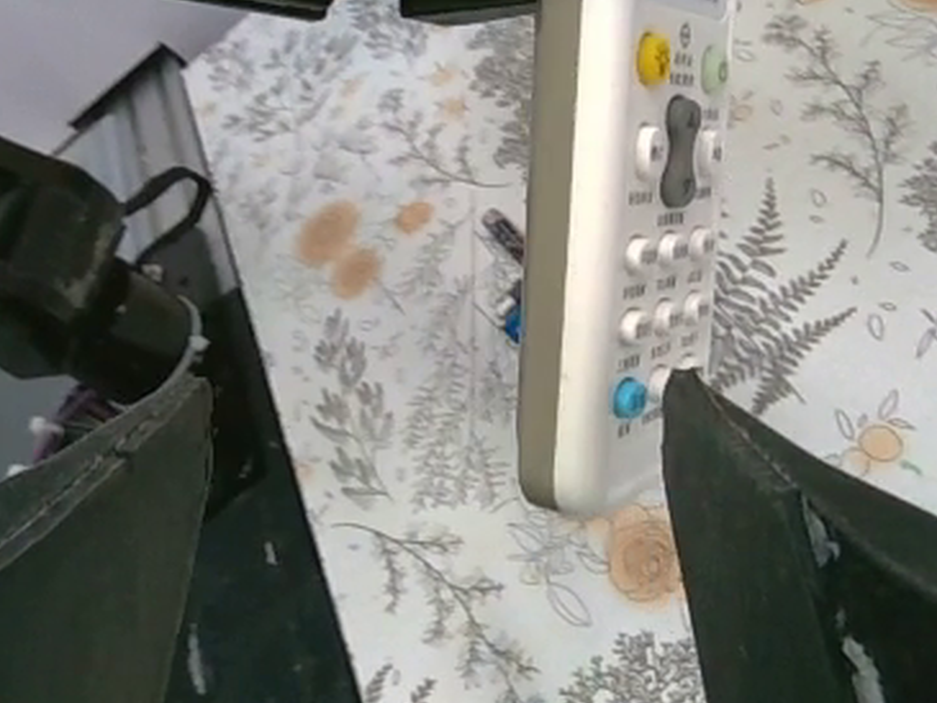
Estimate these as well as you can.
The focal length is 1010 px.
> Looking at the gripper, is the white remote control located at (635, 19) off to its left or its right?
right
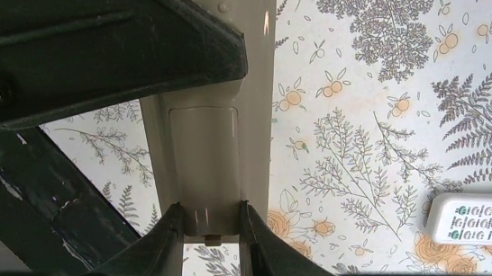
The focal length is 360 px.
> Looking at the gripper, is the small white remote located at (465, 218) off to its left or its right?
right
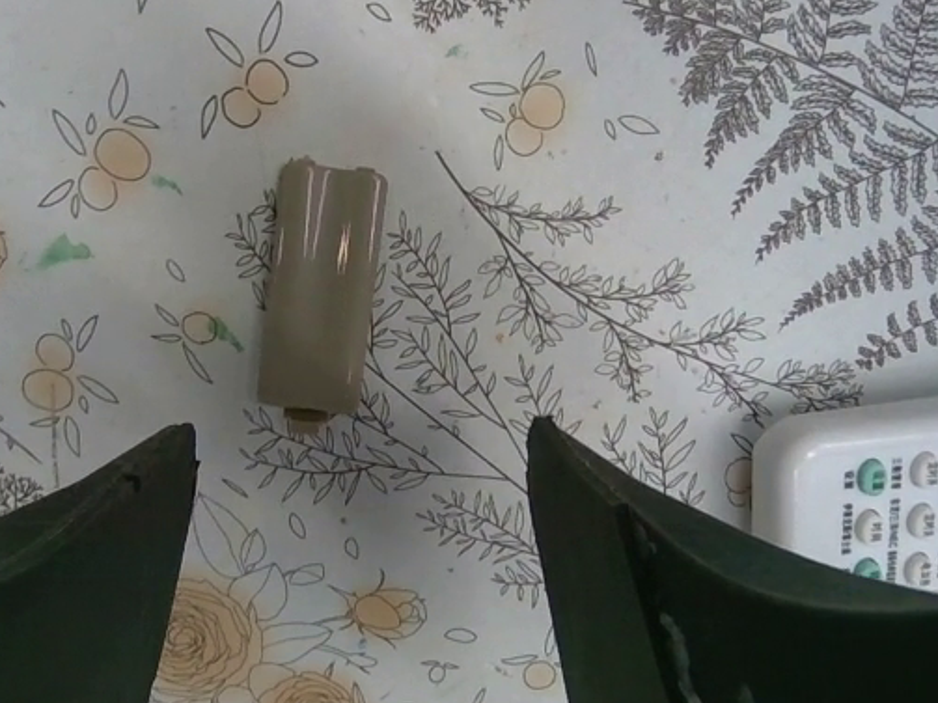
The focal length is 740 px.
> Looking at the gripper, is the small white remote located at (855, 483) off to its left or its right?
right
